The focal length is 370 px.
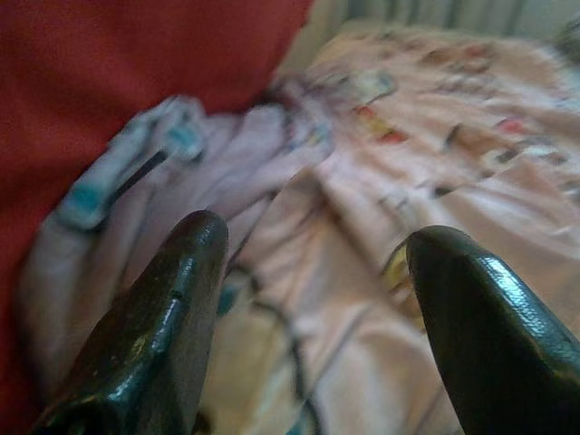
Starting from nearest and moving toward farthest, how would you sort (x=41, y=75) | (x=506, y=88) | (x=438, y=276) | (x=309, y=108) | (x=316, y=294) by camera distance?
(x=438, y=276), (x=41, y=75), (x=316, y=294), (x=309, y=108), (x=506, y=88)

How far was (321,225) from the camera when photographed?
30.4 cm

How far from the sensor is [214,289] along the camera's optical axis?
3.49 inches

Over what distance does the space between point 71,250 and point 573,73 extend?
4.359 feet

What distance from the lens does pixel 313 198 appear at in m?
0.310

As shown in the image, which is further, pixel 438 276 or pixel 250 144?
pixel 250 144

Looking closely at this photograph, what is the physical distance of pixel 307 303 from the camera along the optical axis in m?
0.270

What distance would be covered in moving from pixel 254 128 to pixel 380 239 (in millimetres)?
214

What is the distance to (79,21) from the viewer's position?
206 mm

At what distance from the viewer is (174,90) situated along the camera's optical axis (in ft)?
1.274

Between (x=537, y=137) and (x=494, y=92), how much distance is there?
0.201 metres

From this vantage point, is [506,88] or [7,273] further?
[506,88]

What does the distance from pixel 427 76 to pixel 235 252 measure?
0.747 metres

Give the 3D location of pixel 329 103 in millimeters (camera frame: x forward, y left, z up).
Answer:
(671, -71, 210)

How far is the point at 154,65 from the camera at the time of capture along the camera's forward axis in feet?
1.056

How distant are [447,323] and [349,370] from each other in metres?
0.195

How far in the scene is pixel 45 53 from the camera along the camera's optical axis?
0.190 m

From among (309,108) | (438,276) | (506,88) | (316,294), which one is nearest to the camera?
(438,276)

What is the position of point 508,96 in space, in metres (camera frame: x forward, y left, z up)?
(0.798, -0.481, 0.268)

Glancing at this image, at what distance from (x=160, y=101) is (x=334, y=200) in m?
0.208

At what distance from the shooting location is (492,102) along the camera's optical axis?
2.450 feet

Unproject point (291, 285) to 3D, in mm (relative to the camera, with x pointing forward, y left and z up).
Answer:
(272, 0, -50)
